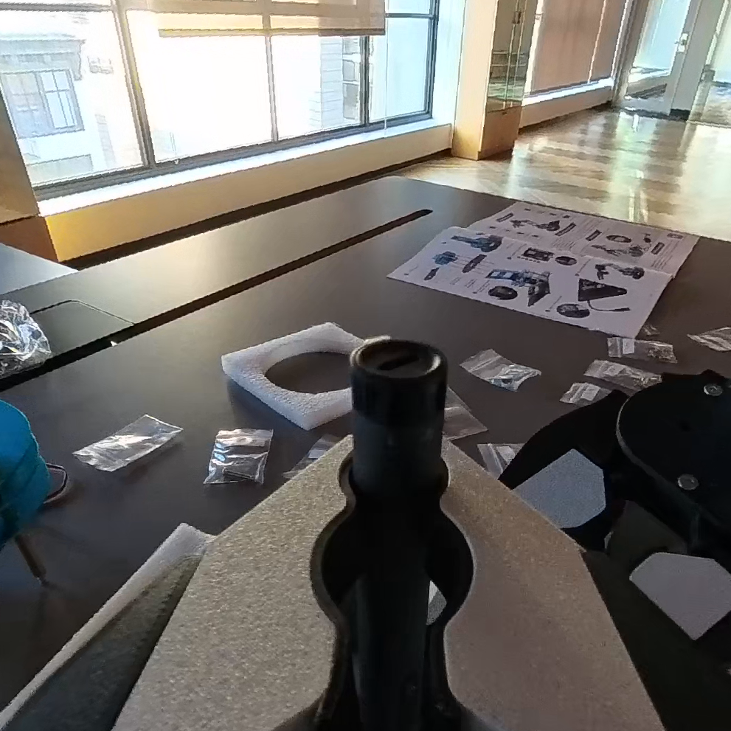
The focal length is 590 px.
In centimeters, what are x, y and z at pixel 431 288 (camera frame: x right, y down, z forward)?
(7.7, -7.9, 69.7)

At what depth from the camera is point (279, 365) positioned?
534 millimetres

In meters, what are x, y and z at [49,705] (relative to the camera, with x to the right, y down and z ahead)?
(-0.038, 0.041, 0.067)

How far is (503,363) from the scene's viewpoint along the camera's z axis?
0.542m

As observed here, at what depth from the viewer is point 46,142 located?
148.69 inches

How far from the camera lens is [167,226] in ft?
13.620

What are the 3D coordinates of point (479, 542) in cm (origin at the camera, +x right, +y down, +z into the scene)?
(1.9, 2.9, 9.2)

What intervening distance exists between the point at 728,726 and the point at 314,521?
0.218 ft

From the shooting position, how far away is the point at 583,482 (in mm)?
186

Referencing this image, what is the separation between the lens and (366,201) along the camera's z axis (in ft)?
3.328

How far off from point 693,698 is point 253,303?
61.7 cm

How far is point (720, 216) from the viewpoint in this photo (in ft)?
16.446

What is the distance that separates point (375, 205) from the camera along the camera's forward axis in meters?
0.990

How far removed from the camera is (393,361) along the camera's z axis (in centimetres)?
10.2
